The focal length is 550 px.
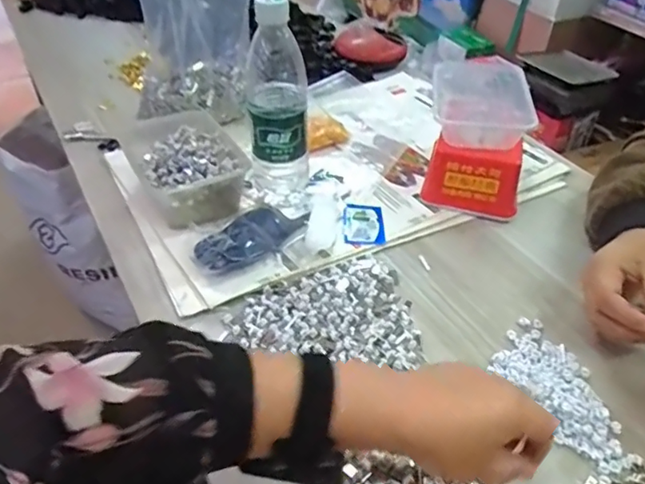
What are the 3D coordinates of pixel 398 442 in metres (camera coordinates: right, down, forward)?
(0.043, 0.113, 0.306)

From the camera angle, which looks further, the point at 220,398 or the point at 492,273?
the point at 492,273

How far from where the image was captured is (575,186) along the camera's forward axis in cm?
69.1

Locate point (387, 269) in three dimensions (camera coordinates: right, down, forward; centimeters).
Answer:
(6.8, 2.8, 56.8)

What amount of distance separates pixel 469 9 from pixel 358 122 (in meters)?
1.59

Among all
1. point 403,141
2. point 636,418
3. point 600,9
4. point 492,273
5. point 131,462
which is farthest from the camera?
point 600,9

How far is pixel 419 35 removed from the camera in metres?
2.41

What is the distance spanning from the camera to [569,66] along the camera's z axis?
190.3cm

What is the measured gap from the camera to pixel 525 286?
568 millimetres

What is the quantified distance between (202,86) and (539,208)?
1.512 ft

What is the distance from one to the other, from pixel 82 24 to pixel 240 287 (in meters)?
0.75

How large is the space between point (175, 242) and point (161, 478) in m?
0.34

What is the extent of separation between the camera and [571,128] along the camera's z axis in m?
1.75

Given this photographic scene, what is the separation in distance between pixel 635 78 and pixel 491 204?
5.022ft

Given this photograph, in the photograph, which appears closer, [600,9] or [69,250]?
[69,250]

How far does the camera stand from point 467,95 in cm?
65.9

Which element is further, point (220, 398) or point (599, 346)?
point (599, 346)

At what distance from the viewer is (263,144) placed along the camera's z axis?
0.58 metres

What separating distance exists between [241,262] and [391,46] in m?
0.56

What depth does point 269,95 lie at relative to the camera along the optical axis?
0.57 meters

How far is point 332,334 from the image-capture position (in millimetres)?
497

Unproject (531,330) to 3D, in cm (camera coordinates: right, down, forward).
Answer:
(20.0, 8.4, 51.6)

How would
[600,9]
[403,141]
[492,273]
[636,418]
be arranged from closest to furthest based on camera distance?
1. [636,418]
2. [492,273]
3. [403,141]
4. [600,9]
